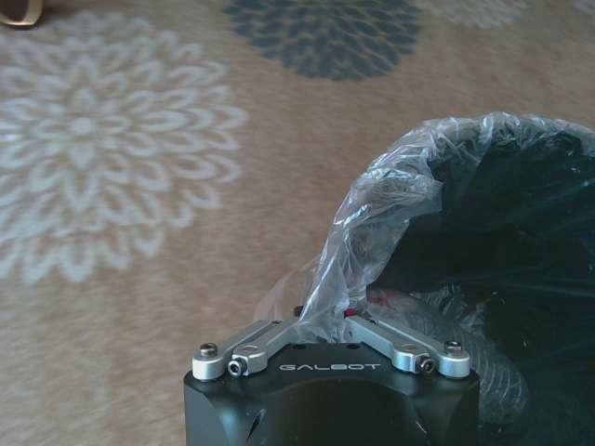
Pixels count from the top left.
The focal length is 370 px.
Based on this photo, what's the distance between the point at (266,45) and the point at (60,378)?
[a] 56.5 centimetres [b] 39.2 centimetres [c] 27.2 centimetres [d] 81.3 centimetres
a
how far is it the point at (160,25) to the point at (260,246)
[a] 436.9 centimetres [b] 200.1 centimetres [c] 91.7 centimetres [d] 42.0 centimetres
d
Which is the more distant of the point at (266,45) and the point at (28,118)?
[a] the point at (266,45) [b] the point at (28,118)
a
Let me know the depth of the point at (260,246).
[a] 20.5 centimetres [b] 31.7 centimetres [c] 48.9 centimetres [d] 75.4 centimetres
c
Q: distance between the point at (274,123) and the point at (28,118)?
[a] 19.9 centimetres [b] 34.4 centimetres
b
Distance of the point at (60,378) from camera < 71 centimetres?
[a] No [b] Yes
b
